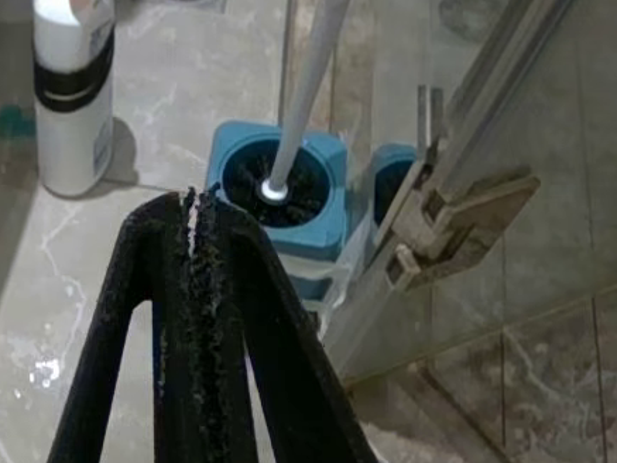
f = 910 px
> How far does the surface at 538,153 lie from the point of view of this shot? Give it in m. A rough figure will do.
About 0.49 m.
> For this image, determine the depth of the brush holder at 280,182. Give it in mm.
Approximately 666 mm.
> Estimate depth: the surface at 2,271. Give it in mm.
The surface at 2,271 sits about 761 mm away.
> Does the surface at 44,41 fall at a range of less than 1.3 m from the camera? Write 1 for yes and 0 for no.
1
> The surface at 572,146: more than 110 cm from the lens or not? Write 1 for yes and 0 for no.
0
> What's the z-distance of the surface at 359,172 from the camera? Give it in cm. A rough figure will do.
Its depth is about 69 cm.
